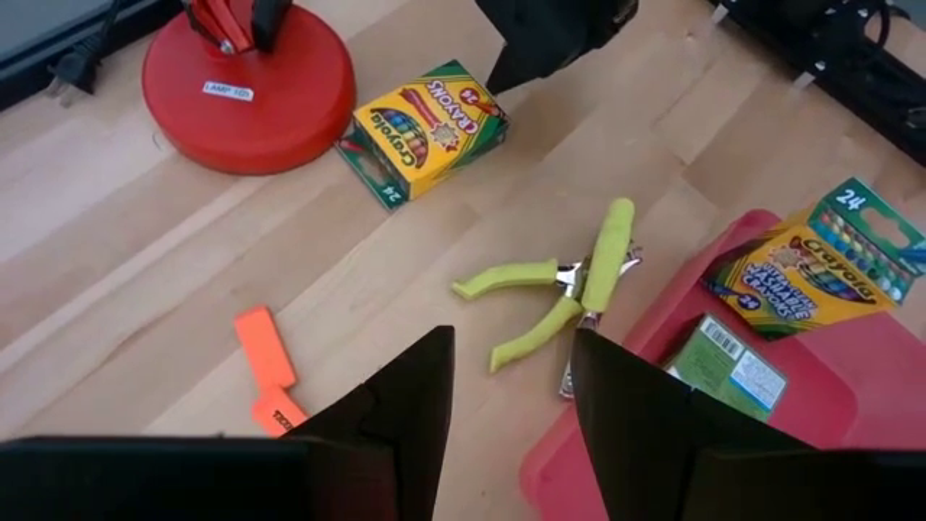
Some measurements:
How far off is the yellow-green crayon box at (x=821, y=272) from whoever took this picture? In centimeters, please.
29.4
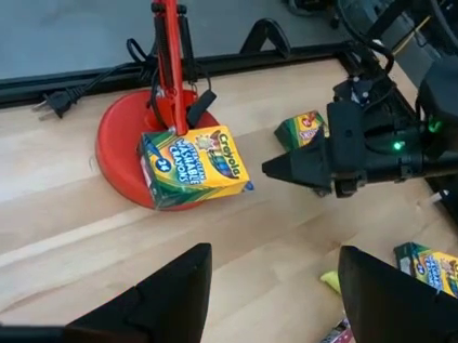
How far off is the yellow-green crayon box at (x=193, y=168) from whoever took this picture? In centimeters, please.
35.5
